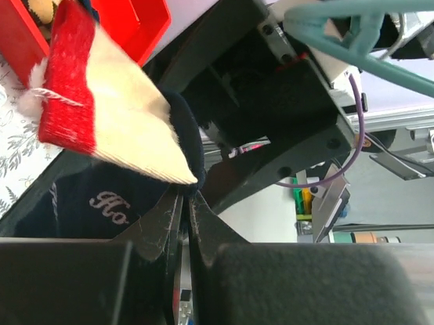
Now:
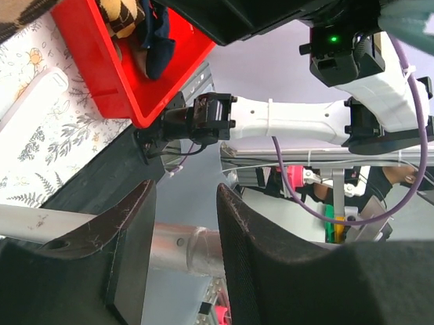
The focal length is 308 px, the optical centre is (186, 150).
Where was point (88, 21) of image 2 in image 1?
[18, 25]
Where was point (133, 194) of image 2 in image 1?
on the gripper
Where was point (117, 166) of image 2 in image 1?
[75, 171]
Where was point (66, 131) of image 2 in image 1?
[14, 143]
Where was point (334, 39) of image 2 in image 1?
hidden
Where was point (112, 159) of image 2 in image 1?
[68, 164]
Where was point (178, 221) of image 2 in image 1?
hidden
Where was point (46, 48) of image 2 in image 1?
out of view
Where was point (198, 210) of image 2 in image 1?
hidden
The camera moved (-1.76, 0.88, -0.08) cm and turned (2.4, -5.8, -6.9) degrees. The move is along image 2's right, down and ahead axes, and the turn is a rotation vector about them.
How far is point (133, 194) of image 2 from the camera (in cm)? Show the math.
In image 1: it moves with the camera, so can't triangulate
Depth by eye ~ 12.6 cm
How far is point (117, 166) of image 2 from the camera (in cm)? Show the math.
In image 1: (75, 171)
Lens distortion: small
Corrected for the turn = (75, 171) rotated by (-2.4, 5.8, 6.9) degrees = (106, 172)
Shift in x = 106 - 117 = -11 px
Pixels from centre = 106 - 186 = -80 px
Depth = (focal length * move right - pixels from centre * move ahead) / shift = (308 * (-1.76) - (-80) * (-0.08)) / (-11) = (-542.08 - 6.4) / (-11) = -548.48 / (-11) = 49.9 cm
